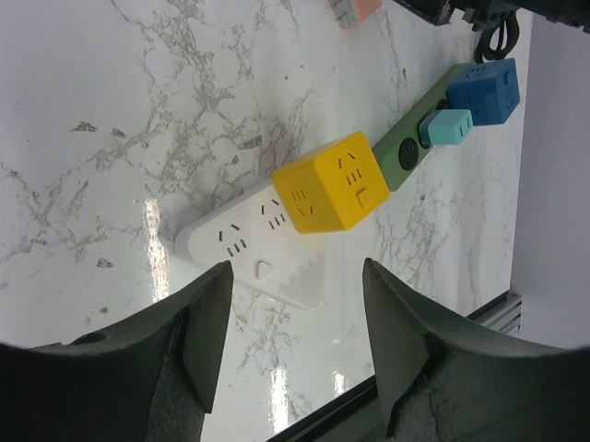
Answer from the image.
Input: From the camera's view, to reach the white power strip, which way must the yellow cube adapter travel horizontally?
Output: Left.
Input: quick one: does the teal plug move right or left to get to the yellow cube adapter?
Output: Left.
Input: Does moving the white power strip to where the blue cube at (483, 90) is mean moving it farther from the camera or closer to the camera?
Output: Farther.
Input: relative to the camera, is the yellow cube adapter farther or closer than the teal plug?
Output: Closer.
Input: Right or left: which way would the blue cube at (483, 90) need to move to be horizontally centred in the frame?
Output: Left.
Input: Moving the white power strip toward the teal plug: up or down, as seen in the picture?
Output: Up.
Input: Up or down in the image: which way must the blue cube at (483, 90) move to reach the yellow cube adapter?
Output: Down.
